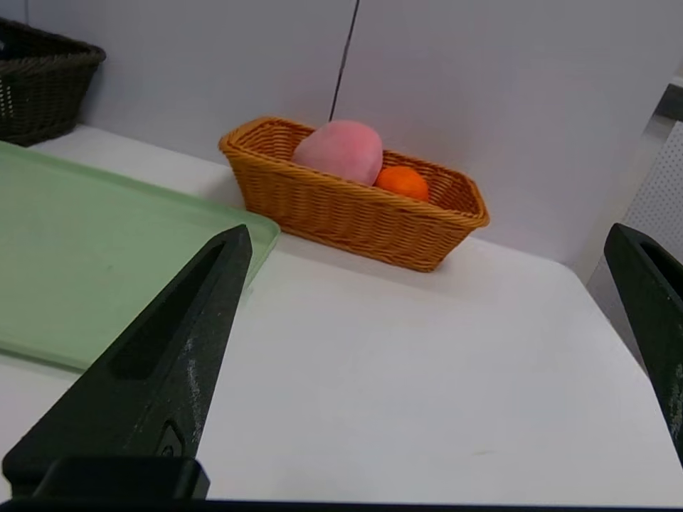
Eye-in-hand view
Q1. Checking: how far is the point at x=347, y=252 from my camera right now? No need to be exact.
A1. About 0.52 metres.

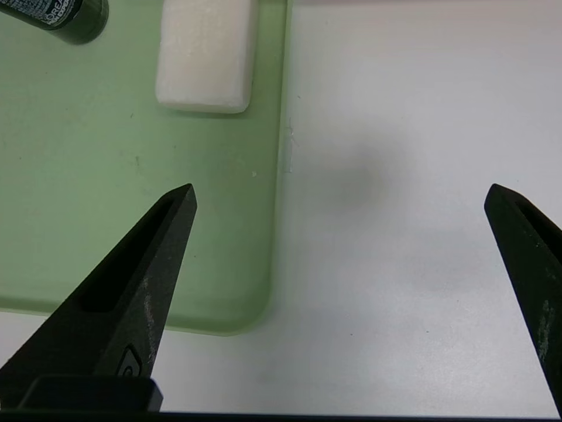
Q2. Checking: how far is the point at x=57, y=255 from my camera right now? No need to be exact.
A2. About 0.29 metres.

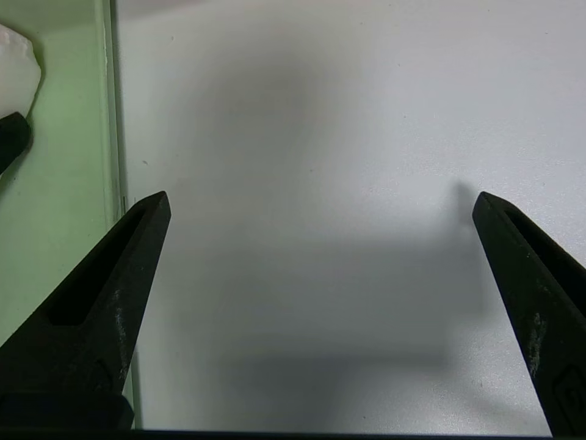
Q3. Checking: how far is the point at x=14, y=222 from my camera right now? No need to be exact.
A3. About 0.18 metres.

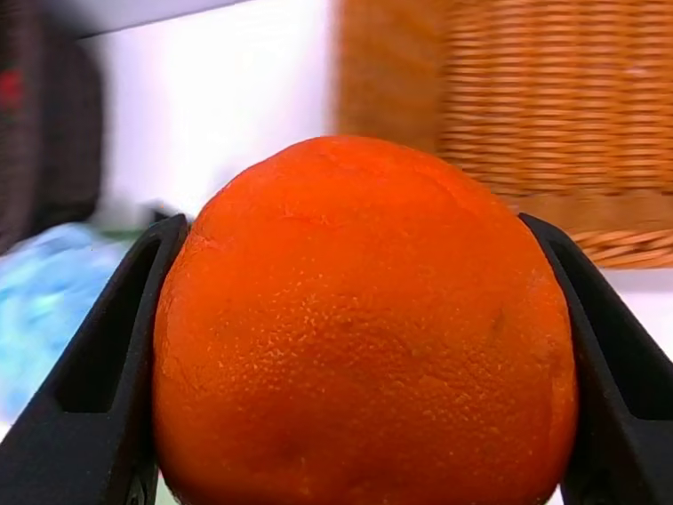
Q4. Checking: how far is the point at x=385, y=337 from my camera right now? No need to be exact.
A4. About 0.08 metres.

